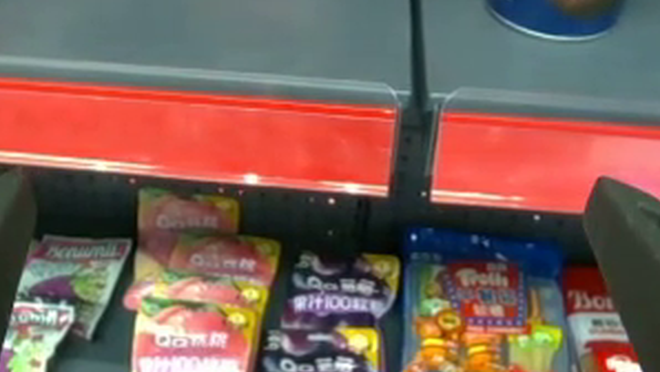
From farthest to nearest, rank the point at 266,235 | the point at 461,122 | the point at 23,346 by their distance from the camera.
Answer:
the point at 266,235, the point at 23,346, the point at 461,122

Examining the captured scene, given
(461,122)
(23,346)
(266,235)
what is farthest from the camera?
(266,235)

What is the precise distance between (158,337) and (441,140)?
16.59 inches

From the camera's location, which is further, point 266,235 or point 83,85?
point 266,235

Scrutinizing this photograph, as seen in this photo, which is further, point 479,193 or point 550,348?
point 550,348

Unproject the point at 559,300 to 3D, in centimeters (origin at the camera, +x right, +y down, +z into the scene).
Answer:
(22.5, 11.4, 74.2)

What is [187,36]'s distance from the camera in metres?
0.36

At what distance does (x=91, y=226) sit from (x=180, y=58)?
498mm

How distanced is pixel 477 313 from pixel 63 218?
456 mm

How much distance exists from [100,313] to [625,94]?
0.53m

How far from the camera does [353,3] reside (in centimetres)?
40.4

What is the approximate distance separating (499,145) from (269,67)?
0.11 m

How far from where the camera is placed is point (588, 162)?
0.34m

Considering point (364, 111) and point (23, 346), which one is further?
point (23, 346)

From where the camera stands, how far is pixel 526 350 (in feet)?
2.28

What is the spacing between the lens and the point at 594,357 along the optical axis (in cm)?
70.4

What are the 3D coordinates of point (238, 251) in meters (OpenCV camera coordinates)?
(-0.096, 0.068, 0.745)

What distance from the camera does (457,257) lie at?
75.9cm

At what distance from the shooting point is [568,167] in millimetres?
339

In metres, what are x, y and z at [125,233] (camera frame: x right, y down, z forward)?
(-0.228, 0.053, 0.792)

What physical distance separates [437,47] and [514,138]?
0.220 ft

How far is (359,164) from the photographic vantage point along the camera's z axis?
33.9 cm

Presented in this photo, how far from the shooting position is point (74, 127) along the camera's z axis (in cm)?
34.0
